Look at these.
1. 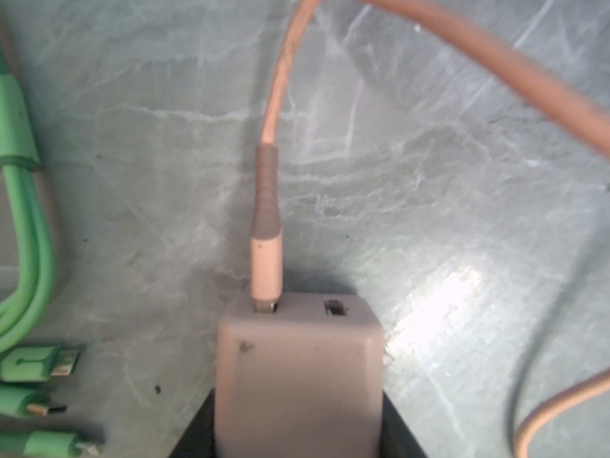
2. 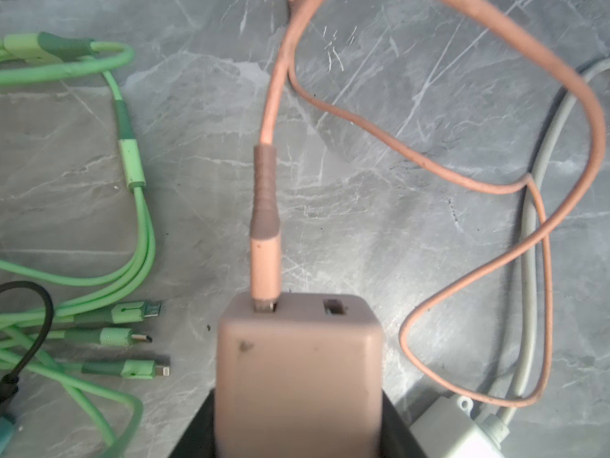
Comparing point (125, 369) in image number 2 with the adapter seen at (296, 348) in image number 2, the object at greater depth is point (125, 369) in image number 2.
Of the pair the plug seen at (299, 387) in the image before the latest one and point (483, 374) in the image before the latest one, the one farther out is point (483, 374) in the image before the latest one.
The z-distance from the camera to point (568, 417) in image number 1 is 10cm.
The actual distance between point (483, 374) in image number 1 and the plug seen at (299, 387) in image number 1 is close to 6cm.
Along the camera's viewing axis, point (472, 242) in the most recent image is 18cm out.
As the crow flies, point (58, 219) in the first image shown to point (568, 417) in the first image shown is 17cm.
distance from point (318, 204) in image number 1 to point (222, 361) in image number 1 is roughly 5cm
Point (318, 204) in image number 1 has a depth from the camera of 9cm.
